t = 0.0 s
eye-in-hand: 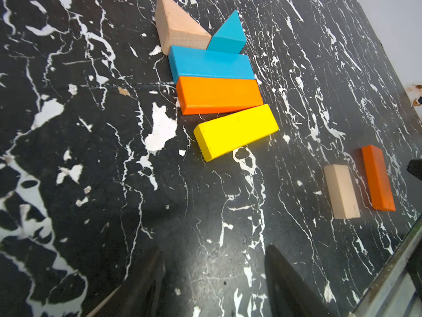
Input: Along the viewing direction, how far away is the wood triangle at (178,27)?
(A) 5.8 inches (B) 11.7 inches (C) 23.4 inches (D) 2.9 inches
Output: A
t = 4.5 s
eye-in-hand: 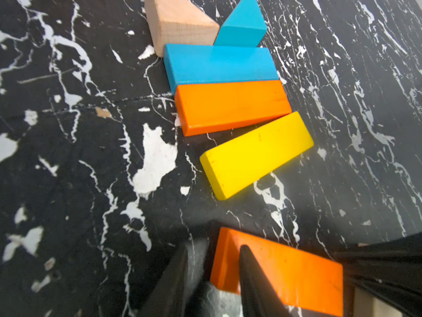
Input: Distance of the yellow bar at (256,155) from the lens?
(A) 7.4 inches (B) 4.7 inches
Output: B
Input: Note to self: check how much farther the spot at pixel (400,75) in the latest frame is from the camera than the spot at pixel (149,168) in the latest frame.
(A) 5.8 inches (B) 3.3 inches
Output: A
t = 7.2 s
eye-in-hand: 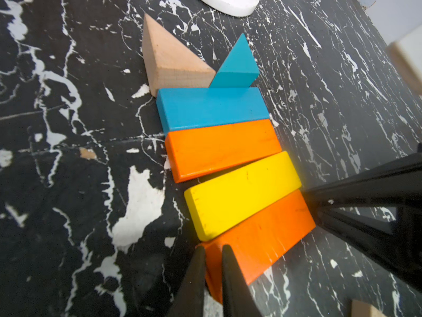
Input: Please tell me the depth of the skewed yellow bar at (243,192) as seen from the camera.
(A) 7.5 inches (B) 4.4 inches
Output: B
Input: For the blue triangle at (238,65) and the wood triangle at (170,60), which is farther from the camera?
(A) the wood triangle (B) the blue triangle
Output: B
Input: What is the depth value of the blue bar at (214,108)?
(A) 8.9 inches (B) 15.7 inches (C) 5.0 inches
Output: C
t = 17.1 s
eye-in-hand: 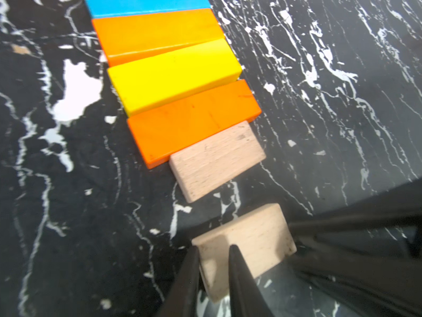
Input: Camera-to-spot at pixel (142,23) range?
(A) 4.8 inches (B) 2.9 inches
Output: A
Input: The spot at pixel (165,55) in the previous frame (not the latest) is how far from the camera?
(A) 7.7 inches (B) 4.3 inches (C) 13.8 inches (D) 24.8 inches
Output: B
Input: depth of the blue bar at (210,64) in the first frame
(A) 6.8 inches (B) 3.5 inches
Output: A
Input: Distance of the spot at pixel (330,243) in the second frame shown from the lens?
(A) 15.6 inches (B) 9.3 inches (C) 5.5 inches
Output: C
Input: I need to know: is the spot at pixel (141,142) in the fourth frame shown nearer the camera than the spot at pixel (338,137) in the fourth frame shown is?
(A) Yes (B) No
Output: A
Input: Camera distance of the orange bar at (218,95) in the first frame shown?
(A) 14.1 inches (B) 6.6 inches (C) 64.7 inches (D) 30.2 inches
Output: B
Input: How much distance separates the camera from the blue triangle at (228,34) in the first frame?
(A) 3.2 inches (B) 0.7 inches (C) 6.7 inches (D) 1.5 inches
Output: C
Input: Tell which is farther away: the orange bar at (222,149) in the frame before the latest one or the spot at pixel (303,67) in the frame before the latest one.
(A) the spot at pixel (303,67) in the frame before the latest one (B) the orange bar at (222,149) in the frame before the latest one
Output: A
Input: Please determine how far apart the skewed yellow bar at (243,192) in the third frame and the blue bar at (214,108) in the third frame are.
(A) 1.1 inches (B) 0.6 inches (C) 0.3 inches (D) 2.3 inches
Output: D
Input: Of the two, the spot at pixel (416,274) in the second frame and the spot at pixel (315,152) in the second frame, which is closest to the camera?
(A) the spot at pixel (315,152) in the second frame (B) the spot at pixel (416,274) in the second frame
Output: B
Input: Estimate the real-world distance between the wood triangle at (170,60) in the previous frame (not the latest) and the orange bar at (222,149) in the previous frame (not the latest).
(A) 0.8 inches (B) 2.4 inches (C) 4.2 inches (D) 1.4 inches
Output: B
